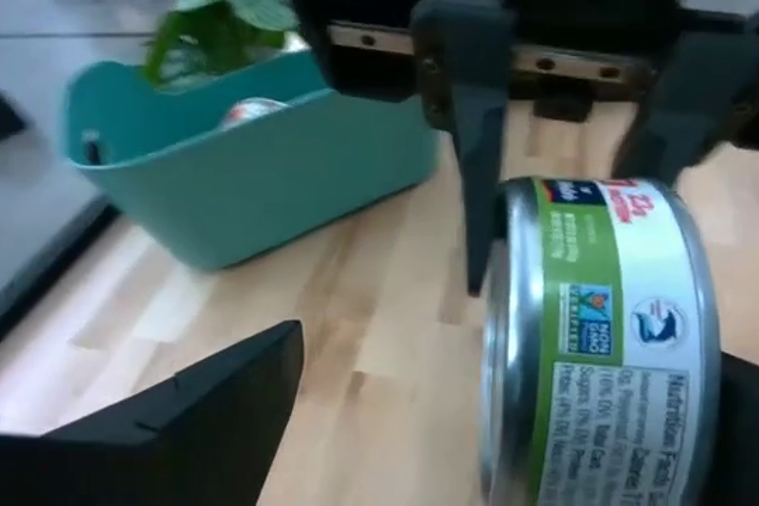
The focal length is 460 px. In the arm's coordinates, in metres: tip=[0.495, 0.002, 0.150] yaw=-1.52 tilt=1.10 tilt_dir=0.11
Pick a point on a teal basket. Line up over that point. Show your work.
Teal basket: pixel (252, 156)
Spot straight below the gripper: below the picture
Offset right in the picture ≈ -0.128 m
Offset up in the picture ≈ 0.183 m
Picture right, in the arm's axes = (cos(yaw), sin(yaw)) = (cos(-1.52), sin(-1.52)) = (0.051, -0.999)
Picture up, in the arm's axes = (-sin(yaw), cos(yaw)) = (0.999, 0.051)
Move = offset right · picture right + offset up · picture up = -0.128 · (0.051, -0.999) + 0.183 · (0.999, 0.051) = (0.176, 0.137) m
Target = tip + move = (0.495, 0.002) + (0.176, 0.137) = (0.671, 0.139) m
Distance to move = √(0.176² + 0.137²) = 0.223 m
Already lined up (within 0.02 m)? 0.223 ≥ 0.02, so no
